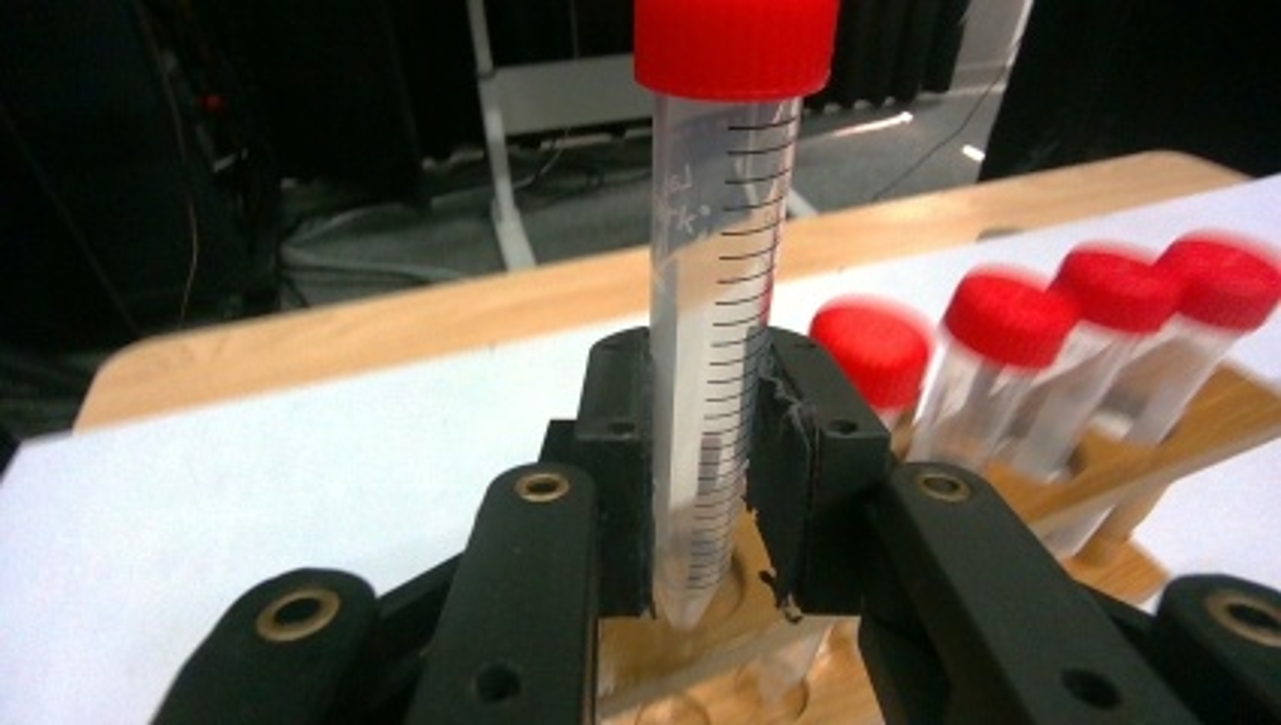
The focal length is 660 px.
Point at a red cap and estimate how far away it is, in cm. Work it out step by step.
Location: (723, 49)
Opposite edges: (635, 51), (832, 51)
Size in pixels = 832 - 635 = 197 px
Actual size: about 1.9 cm
Distance from the camera = focal length * actual size / size in pixels = 660 * 1.9 / 197 = 6.4 cm
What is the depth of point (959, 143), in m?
2.110
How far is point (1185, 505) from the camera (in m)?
0.246
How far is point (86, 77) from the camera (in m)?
0.962
